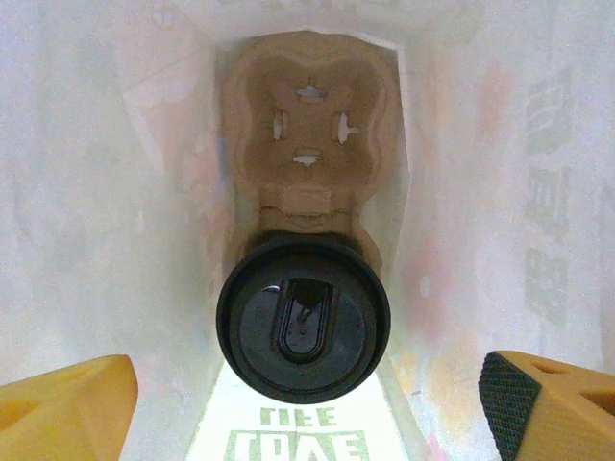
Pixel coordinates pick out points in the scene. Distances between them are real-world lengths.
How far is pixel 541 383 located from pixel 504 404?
1.6cm

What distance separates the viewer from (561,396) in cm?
6.7

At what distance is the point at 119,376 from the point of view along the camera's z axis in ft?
0.285

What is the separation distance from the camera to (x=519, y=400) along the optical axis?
78 mm

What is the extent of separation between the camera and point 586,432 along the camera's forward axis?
2.39 inches

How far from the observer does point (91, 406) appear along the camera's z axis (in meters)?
0.076

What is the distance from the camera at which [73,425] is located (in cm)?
7.0

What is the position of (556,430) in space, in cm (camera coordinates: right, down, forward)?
(4.6, 3.6, 6.8)

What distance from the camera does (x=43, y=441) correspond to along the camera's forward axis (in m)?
0.063

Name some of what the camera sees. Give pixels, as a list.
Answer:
- takeout coffee (303, 331)
- cardboard cup tray (309, 126)

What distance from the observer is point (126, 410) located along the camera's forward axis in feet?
0.295

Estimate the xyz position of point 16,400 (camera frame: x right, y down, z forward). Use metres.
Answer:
(-0.054, 0.032, 0.070)
